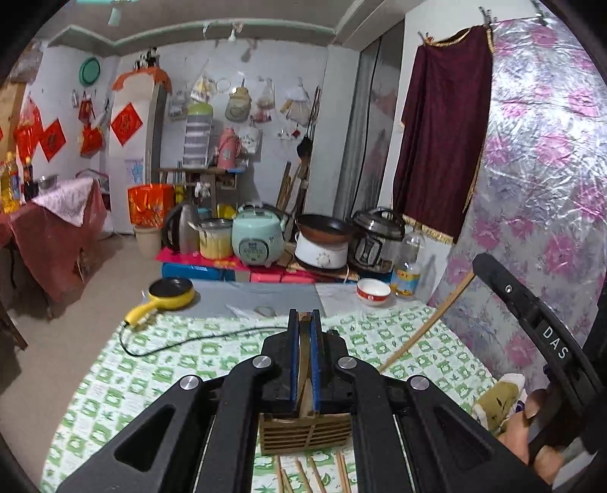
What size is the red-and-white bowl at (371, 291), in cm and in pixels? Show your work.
Physical span ≈ 11.3 cm
Edge pixels: (356, 287), (388, 297)
Span in pixels = √((388 - 356)² + (297 - 287)²) = 34 px
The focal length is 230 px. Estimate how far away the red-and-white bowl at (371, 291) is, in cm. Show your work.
Depth = focal length · physical span / span in pixels = 230 · 11.3 / 34 = 76.4 cm
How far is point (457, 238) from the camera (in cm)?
67.1
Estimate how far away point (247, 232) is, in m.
0.85
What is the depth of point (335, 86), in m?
1.76
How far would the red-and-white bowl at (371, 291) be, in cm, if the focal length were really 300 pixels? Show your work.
Depth = focal length · physical span / span in pixels = 300 · 11.3 / 34 = 99.7 cm
